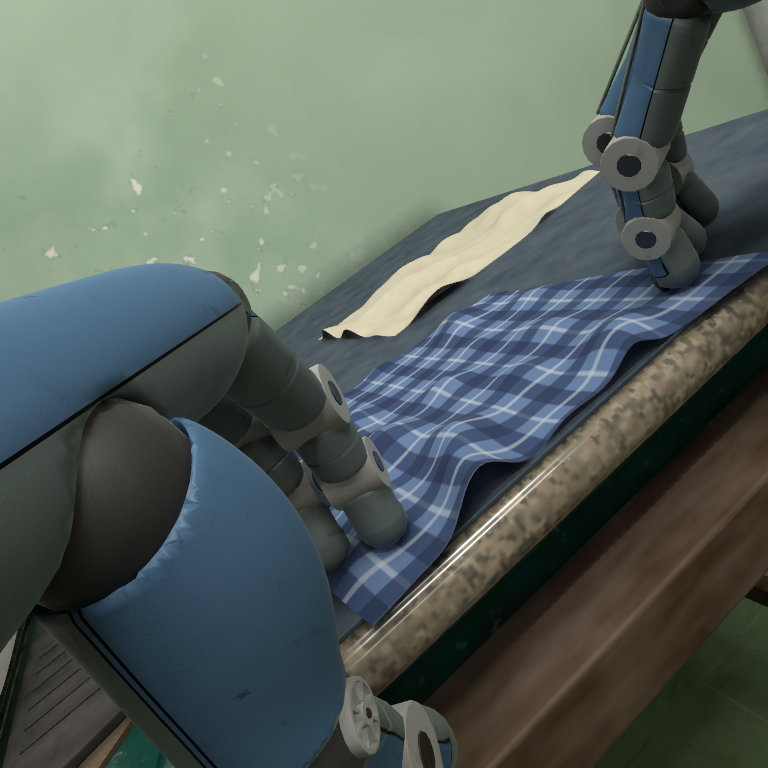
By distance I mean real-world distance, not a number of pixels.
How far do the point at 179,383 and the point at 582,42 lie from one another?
129.7cm

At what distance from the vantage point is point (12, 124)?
2.822ft

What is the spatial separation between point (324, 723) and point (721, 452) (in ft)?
0.887

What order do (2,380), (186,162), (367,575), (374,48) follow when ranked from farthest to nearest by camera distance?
(374,48) > (186,162) > (367,575) > (2,380)

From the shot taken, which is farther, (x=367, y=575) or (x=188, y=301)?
(x=367, y=575)

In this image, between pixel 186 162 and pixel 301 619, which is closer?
pixel 301 619

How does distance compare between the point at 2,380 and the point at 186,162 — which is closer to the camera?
the point at 2,380

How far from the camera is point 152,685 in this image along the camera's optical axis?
114 millimetres

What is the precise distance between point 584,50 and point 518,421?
1124 millimetres

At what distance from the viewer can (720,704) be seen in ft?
3.234

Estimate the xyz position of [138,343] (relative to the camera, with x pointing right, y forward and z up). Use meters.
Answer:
(-0.049, 0.130, 0.008)

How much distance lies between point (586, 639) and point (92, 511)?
0.238m

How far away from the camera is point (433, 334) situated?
519 millimetres

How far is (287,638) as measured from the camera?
0.405 ft

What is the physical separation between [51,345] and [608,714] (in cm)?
26.7

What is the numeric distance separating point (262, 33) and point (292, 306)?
409 millimetres

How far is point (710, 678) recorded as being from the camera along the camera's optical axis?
1.028 m

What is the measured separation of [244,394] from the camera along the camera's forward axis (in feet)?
0.717

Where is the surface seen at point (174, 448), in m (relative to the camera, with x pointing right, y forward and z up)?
(-0.038, 0.117, -0.012)

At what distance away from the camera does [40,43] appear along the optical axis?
86.4 centimetres

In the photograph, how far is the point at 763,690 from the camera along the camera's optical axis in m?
0.968

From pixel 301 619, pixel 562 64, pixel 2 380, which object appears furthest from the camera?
pixel 562 64

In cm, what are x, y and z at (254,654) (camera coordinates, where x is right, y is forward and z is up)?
(-2.4, 11.9, -5.0)
